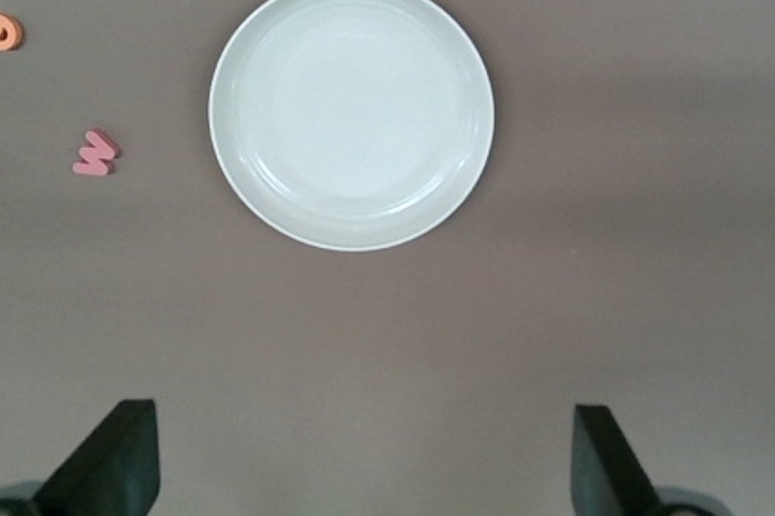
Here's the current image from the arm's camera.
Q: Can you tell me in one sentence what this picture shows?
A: A pale round plate sits on a plain grey-brown surface with a pink letter-like piece and part of an orange one to its left, and two dark gripper fingers reach in from the bottom.
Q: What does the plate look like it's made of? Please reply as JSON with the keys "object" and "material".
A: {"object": "plate", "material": "glazed ceramic or glossy plastic"}
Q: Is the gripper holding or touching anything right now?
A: No, its fingers are open with nothing between them.
Q: How much up or down, in tool terms, separates the jaws' aim from the beige plate located at [352, 113]?
A: 54 millimeters up
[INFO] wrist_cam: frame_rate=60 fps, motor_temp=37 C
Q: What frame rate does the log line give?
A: 60 fps
